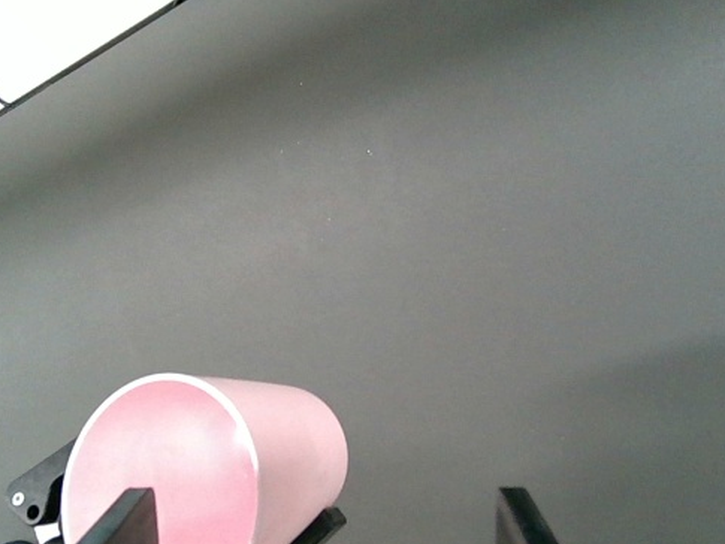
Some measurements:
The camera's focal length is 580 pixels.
<question>what depth is pixel (284, 455) at
Reply in plain English.</question>
<answer>About 20.2 cm from the camera.</answer>
<question>please estimate depth for pixel (498, 162)
Reply in plain English.</question>
<answer>57.5 cm, roughly.</answer>
<question>At what distance from the camera does pixel (75, 356) appear? Reply in plain English.</question>
<answer>About 78.2 cm from the camera.</answer>
<question>Distance from camera to pixel (491, 366) minus distance to pixel (41, 495): what is it? Reply in plain English.</question>
<answer>34.6 cm.</answer>
<question>How far does the camera sit from pixel (329, 325)? Reply in plain English.</question>
<answer>About 64.9 cm.</answer>
<question>In this picture, how far from the camera is pixel (359, 468)? Reply in plain English.</question>
<answer>Somewhere near 65.1 cm.</answer>
